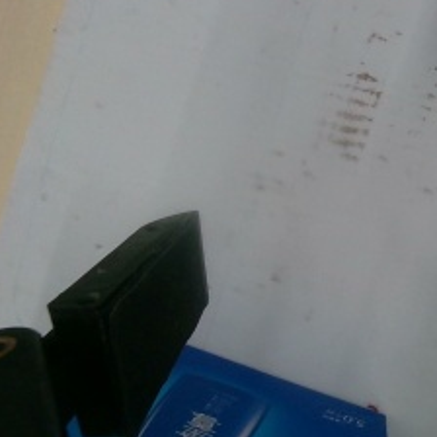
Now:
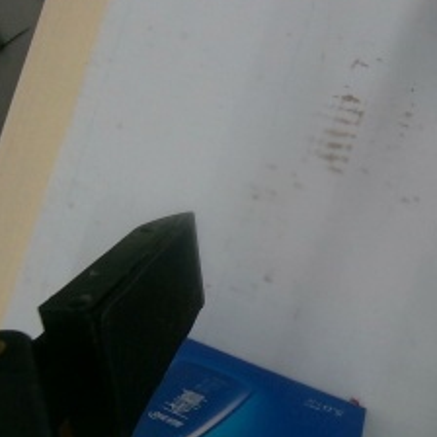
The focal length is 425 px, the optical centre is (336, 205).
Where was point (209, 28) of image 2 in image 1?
out of view
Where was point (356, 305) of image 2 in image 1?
[373, 305]
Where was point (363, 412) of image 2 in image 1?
[384, 420]
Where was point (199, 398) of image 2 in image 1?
[212, 422]
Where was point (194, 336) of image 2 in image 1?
[194, 343]
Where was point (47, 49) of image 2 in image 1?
[6, 14]
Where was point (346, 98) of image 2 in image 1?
[361, 77]
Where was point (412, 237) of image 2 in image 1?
[435, 231]
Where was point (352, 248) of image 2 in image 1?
[369, 244]
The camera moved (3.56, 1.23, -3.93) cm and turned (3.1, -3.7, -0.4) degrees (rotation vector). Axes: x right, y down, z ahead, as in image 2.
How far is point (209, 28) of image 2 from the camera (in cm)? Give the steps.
In image 1: out of view, so can't triangulate
Depth: about 40.8 cm
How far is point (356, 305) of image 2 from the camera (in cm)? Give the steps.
In image 1: (373, 305)
Lens distortion: small
Corrected for the turn = (373, 305) rotated by (-3.1, 3.7, 0.4) degrees = (401, 331)
Disparity in x = 401 - 356 = 45 px
Pixels from centre = 401 - 336 = 65 px
Depth = (focal length * move right - pixels from centre * move ahead) / disparity = (425 * 3.56 - 65 * (-3.93)) / 45 = (1513 - (-255.45)) / 45 = 1768.45 / 45 = 39.3 cm
